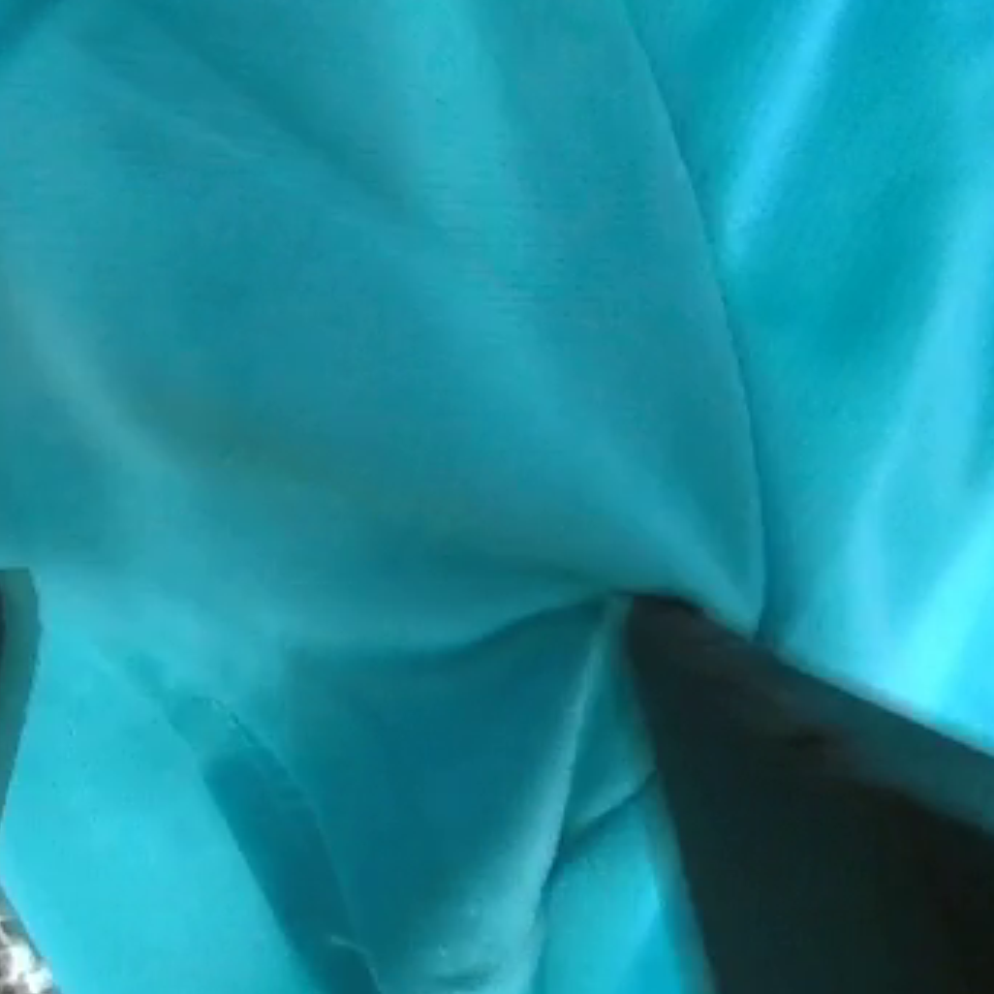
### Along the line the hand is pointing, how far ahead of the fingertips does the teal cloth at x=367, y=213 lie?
1.7 cm

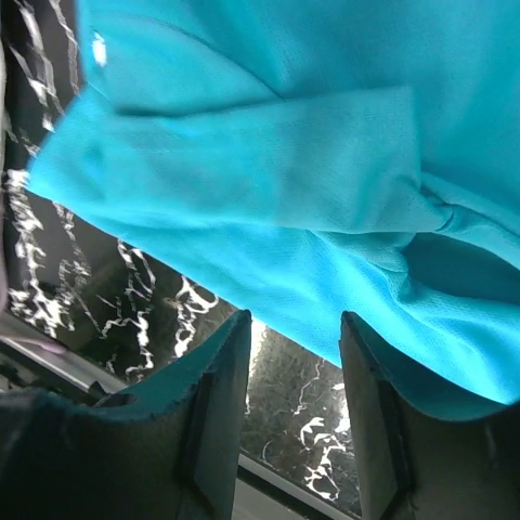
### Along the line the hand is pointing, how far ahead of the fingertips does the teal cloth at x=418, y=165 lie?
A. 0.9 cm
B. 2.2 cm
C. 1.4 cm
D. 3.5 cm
D

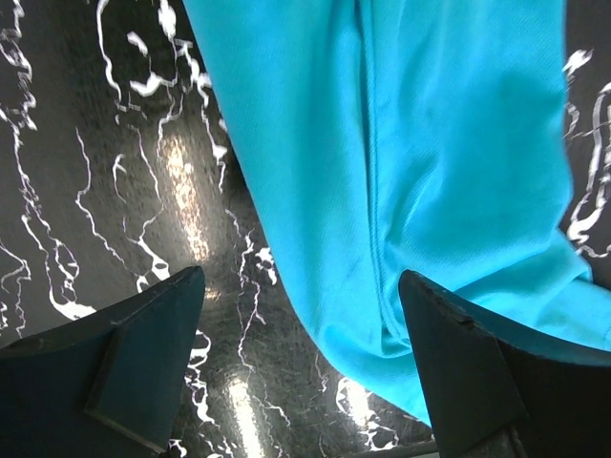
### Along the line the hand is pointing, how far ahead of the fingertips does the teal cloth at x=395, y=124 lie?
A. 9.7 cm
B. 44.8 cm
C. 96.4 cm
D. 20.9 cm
A

